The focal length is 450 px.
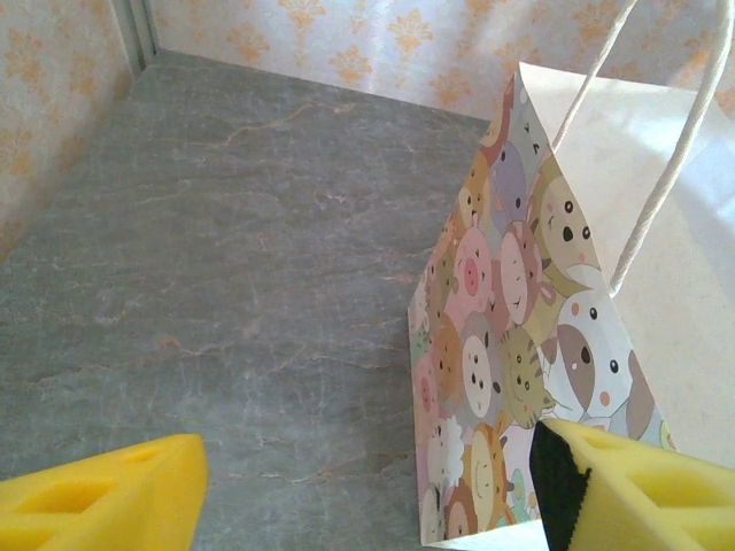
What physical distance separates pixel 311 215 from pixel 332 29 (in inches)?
10.54

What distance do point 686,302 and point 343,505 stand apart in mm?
276

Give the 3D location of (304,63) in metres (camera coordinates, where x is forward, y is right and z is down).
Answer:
(0.631, -0.080, -0.299)

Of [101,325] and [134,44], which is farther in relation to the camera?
[134,44]

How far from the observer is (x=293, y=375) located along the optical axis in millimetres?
404

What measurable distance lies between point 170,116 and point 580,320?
551 mm

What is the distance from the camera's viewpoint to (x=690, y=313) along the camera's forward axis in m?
0.253

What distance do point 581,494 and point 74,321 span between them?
0.438 m

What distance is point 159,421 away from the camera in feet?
1.197

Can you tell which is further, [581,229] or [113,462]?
[581,229]

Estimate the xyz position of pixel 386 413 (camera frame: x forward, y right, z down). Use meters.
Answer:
(0.397, 0.022, 0.121)

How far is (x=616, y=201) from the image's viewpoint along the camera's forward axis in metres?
0.313

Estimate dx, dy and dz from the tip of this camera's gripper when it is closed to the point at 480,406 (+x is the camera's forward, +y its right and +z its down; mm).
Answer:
(174, 69, 43)

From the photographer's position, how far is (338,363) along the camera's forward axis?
416mm

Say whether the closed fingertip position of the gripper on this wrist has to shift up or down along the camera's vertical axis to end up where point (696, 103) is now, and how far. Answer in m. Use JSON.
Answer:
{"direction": "up", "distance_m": 0.077}

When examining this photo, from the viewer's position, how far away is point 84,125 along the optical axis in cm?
55.4

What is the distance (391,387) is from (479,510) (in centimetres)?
16.5

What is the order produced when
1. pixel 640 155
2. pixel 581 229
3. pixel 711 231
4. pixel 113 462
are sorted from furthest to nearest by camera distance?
pixel 640 155, pixel 711 231, pixel 581 229, pixel 113 462

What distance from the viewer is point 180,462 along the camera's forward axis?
0.082 metres

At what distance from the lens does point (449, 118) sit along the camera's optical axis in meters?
0.649

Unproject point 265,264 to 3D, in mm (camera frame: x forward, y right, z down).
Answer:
(463, -98, -12)

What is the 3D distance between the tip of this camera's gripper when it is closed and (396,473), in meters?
0.306

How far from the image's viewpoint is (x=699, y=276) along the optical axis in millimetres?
249

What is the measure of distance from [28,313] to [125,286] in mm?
81

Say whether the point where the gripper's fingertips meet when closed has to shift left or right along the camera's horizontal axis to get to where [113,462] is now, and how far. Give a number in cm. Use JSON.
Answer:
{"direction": "left", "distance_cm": 4.3}

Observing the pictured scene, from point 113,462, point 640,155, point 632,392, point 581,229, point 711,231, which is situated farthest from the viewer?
point 640,155

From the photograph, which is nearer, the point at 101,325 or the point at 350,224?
the point at 101,325
